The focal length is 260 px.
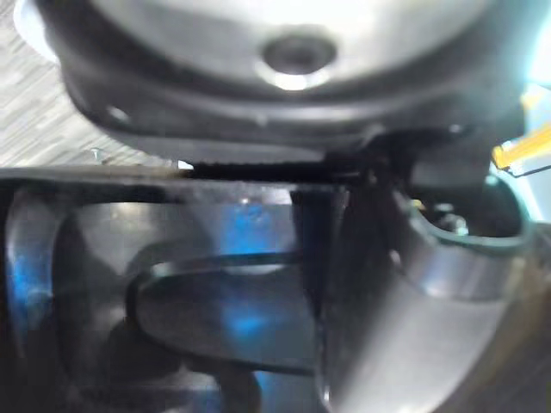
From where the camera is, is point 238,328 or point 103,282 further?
point 238,328

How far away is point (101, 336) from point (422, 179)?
14.5cm

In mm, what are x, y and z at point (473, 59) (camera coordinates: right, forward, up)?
(27, 39, 25)

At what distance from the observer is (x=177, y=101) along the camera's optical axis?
0.138 feet

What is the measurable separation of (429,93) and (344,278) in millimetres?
41

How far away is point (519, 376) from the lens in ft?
0.287

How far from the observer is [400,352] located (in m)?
0.051

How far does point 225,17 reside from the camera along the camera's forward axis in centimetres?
4.0

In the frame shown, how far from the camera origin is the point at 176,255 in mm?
134

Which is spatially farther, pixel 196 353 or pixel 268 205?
pixel 196 353

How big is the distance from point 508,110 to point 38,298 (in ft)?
0.564

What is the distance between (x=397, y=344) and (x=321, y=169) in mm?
39

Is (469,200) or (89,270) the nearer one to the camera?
(469,200)

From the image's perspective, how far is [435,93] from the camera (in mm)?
41

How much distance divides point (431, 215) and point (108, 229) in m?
0.149

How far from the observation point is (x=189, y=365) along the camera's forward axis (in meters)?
0.153

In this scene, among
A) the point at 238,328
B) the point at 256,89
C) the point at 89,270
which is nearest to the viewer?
the point at 256,89

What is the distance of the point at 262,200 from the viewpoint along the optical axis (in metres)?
0.128

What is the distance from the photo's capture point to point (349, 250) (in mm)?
62

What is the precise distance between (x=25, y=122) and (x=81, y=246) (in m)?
1.331

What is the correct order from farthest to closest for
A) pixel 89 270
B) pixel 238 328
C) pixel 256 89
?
pixel 238 328 > pixel 89 270 > pixel 256 89

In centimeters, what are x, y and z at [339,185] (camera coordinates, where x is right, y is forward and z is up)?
(1.4, 7.4, 1.1)

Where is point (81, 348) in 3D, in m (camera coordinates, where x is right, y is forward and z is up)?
(-0.096, 0.120, -0.055)
